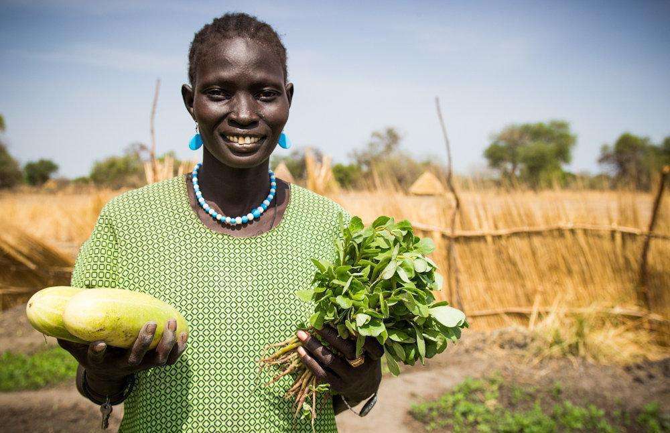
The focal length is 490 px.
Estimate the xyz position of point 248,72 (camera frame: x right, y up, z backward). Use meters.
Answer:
(-0.30, 0.50, -1.67)

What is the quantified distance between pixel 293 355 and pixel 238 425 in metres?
0.29

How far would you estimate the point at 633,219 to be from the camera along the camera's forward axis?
6.89 meters

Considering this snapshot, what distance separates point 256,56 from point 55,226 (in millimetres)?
14798

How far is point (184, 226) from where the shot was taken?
67.9 inches

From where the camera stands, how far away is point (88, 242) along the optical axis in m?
1.63

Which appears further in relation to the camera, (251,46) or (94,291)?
(251,46)

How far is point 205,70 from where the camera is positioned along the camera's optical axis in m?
1.70

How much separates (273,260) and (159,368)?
1.66ft

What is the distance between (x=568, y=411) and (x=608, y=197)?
10.8 feet

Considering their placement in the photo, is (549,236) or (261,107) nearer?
(261,107)

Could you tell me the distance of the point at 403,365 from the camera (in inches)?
267

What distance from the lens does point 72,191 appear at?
1075 inches

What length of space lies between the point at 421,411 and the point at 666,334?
4.00m

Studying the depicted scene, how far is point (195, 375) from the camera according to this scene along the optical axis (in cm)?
157

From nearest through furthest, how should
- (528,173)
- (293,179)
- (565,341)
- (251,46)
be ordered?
(251,46)
(565,341)
(293,179)
(528,173)

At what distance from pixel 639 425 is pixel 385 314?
187 inches

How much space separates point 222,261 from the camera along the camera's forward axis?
1.68 metres

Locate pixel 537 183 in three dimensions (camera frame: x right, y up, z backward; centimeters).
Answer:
(310, 51, -747)

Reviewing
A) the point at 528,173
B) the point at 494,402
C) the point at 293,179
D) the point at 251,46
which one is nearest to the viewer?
the point at 251,46

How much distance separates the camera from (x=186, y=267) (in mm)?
1650

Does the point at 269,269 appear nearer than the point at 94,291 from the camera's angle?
No

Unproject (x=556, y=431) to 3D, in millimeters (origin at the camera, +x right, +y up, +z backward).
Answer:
(2129, -2064, -4676)
